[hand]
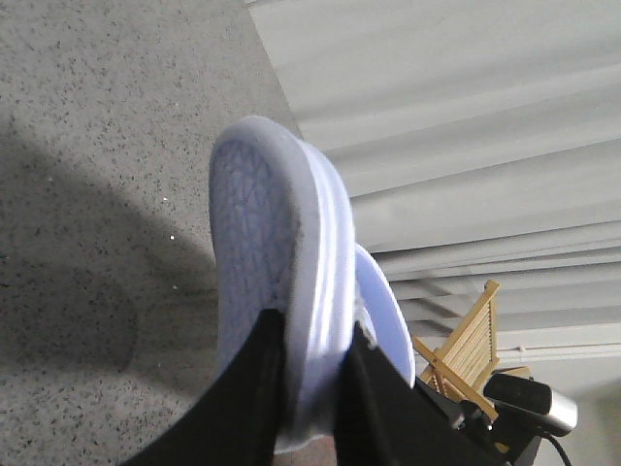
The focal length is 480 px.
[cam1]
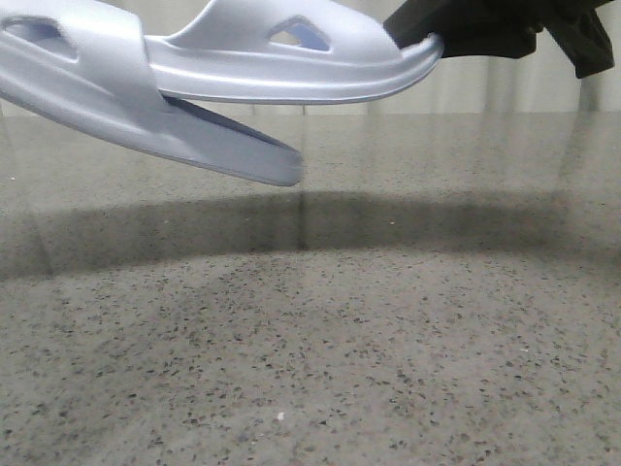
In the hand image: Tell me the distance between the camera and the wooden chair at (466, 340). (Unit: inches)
about 39.2 in
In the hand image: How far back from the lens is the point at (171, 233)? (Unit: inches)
about 13.4 in
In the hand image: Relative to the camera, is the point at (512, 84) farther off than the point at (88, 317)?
yes
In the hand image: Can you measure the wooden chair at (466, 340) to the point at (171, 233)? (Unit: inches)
about 32.2 in
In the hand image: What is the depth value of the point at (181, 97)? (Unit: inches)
about 14.8 in
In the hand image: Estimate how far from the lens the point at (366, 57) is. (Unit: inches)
about 24.7 in
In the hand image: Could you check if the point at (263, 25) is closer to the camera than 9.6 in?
no
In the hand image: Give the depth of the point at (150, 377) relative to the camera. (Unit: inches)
about 11.8 in
